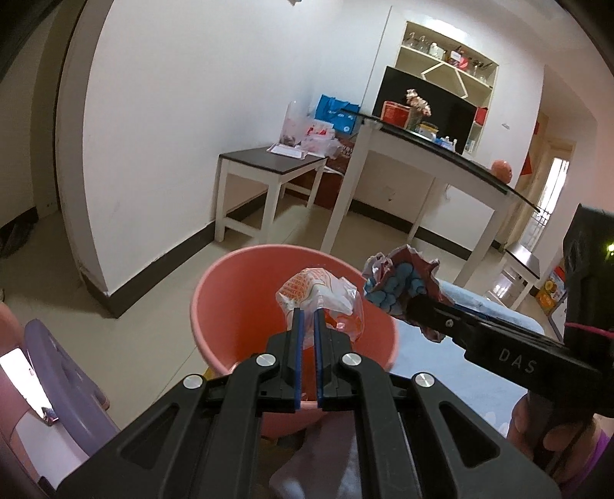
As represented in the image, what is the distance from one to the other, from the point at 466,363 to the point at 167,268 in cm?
100.6

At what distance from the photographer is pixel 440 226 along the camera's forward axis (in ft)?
6.176

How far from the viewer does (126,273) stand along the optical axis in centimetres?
63.9

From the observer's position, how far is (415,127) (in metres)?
1.277

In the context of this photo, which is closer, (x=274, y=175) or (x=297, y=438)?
(x=297, y=438)

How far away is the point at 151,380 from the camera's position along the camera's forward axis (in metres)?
0.509

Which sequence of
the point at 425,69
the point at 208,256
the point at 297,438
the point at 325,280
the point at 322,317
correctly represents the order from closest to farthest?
the point at 322,317
the point at 325,280
the point at 297,438
the point at 208,256
the point at 425,69

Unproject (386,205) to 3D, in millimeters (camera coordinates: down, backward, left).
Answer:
(-415, -1946, -685)

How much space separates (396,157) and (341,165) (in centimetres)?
109.8

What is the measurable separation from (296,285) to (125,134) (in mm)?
663

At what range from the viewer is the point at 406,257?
0.476ft

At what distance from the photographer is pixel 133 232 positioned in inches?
24.43

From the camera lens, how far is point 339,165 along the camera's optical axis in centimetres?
175.8

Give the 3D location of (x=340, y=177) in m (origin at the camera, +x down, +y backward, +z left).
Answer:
(-0.601, -1.806, -0.259)

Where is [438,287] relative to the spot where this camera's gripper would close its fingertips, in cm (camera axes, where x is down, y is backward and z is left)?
(-1.1, -1.5, -9.1)

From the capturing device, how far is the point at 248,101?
92.7cm

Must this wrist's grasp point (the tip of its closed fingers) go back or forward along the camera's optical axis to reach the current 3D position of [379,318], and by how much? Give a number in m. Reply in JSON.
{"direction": "forward", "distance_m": 0.142}

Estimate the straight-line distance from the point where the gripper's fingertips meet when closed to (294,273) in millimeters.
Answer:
208

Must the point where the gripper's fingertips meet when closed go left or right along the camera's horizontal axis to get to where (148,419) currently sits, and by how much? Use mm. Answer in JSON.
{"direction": "left", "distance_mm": 44}

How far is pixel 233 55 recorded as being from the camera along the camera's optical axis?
65.1cm

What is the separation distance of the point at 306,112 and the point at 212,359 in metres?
1.788

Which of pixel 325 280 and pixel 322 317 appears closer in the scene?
pixel 322 317

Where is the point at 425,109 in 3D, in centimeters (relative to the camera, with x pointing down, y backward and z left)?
(-90.5, -116.0, -74.3)

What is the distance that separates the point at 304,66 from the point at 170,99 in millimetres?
1147

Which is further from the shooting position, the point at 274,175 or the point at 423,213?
the point at 423,213

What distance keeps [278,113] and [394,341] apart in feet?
4.737

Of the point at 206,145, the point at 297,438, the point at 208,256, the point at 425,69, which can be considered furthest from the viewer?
the point at 425,69
